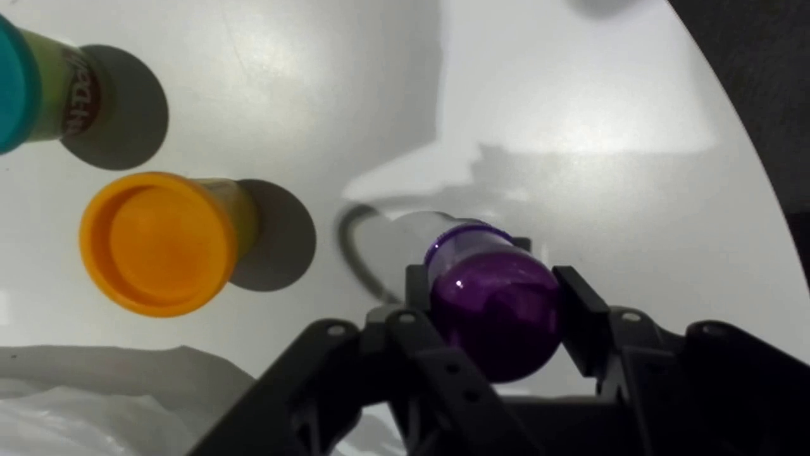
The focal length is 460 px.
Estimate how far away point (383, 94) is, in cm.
19.7
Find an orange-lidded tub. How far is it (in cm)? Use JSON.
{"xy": [158, 244], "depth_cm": 16.2}
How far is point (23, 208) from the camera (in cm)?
21.2
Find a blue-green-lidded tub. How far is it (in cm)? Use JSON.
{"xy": [40, 89], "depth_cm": 15.4}
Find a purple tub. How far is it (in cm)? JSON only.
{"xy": [496, 326], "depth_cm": 14.4}
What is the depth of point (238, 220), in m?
0.18
